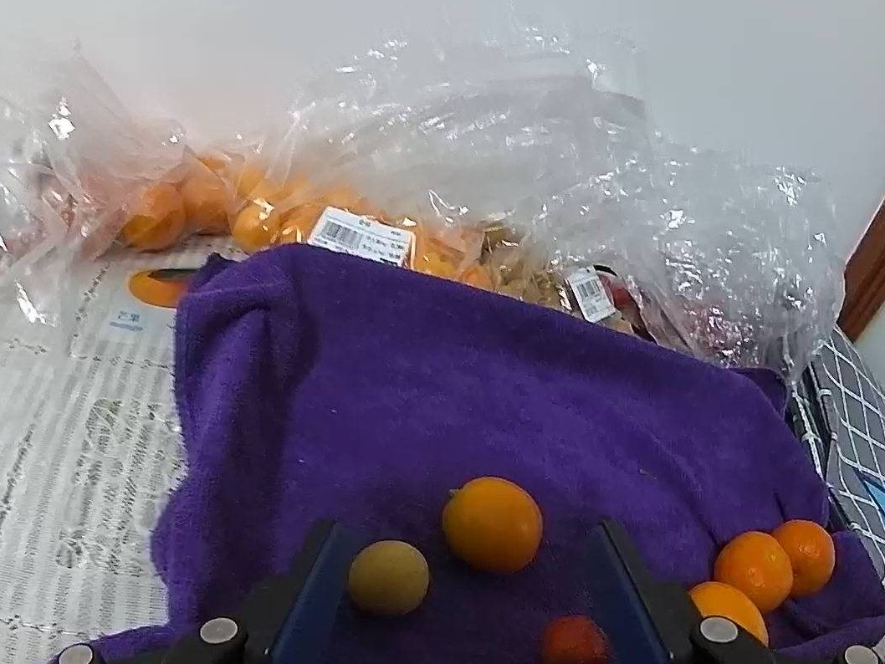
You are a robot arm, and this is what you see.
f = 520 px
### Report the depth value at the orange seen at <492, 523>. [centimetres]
About 16.2 cm.

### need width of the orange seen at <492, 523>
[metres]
About 0.034 m.

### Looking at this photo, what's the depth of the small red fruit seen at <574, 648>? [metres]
About 0.142 m.

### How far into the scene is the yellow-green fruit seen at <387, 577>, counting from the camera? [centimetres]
About 14.1 cm.

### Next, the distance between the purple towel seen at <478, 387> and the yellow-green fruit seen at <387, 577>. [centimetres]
About 13.3 cm.

